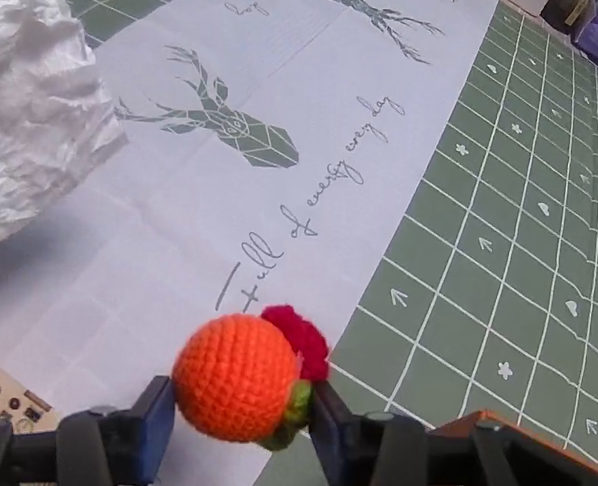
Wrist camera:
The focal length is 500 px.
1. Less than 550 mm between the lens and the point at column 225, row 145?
yes
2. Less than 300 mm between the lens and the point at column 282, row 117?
no
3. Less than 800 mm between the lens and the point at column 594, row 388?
yes
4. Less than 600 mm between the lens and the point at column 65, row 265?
yes
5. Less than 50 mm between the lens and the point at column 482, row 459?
no
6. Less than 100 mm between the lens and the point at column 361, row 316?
no
